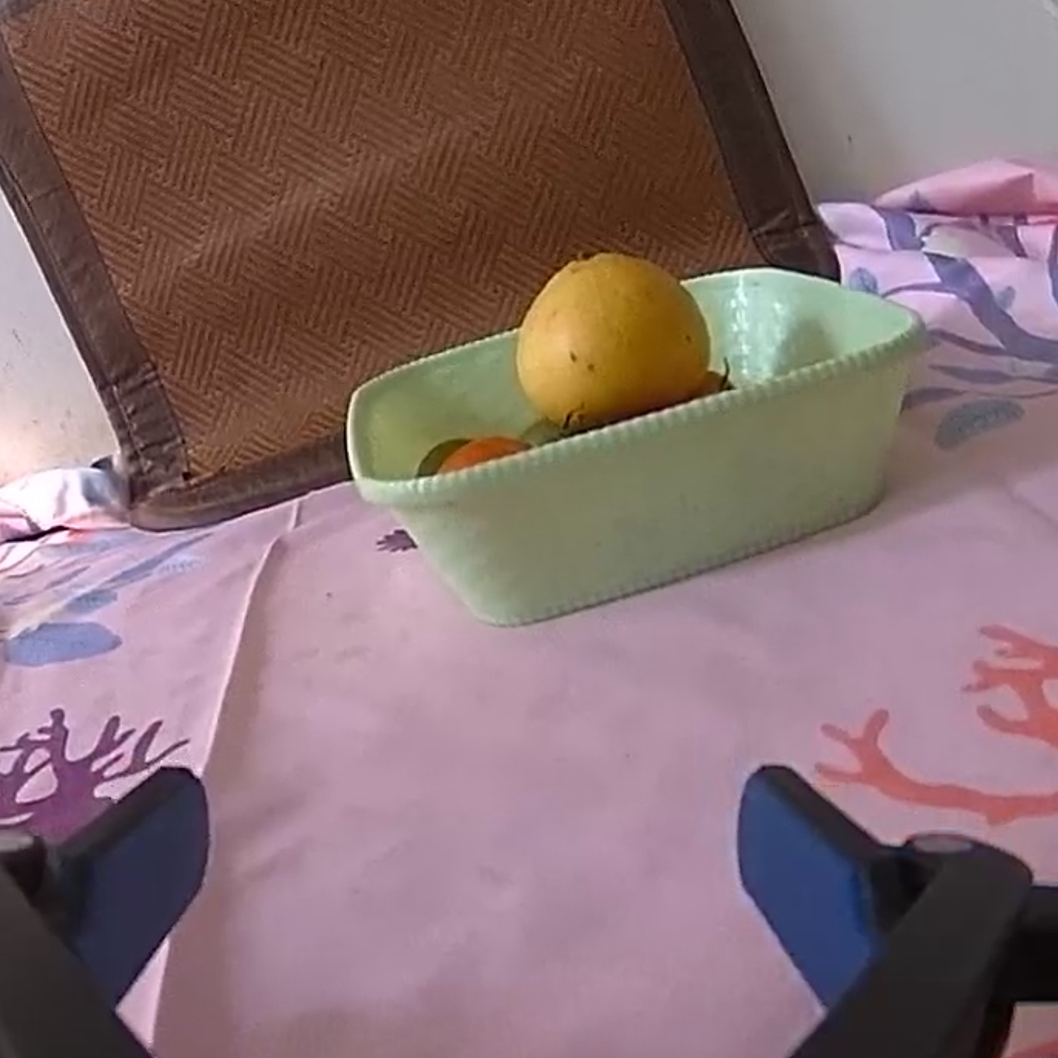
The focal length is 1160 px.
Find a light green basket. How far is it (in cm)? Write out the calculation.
Location: (591, 518)
Opposite edges: (397, 513), (911, 364)
Size in pixels = √((911 − 397)² + (513 − 364)²) = 535 px
True size ≈ 14.9 cm
Depth = focal length × true size / size in pixels = 1160 × 14.9 / 535 = 32.3 cm
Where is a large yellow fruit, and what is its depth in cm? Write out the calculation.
Location: (609, 336)
Opposite edges: (515, 361), (700, 313)
Size in pixels = √((700 − 515)² + (361 − 313)²) = 191 px
True size ≈ 6.2 cm
Depth = focal length × true size / size in pixels = 1160 × 6.2 / 191 = 37.7 cm
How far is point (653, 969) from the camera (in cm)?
19.7
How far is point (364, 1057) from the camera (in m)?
0.195
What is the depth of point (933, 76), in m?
0.563
